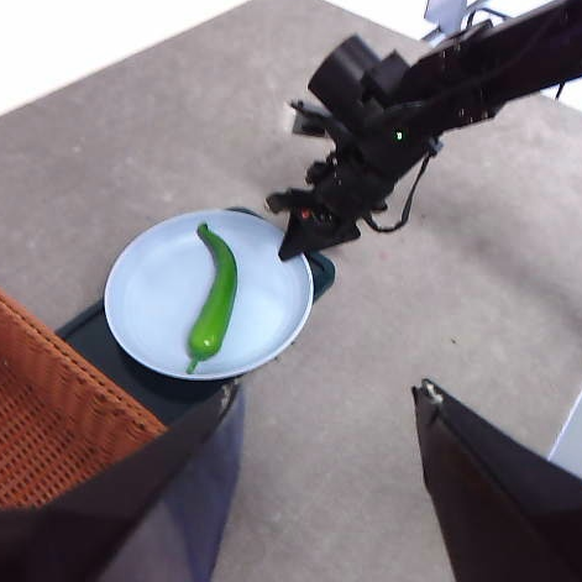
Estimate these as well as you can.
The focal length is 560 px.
As seen in the photo, from the basket at (14, 409) the gripper is off to the right.
To come in line with the gripper, the pepper has to travel across the image to the right.
In image terms, the vertical direction the basket at (14, 409) must move to reach the pepper is up.
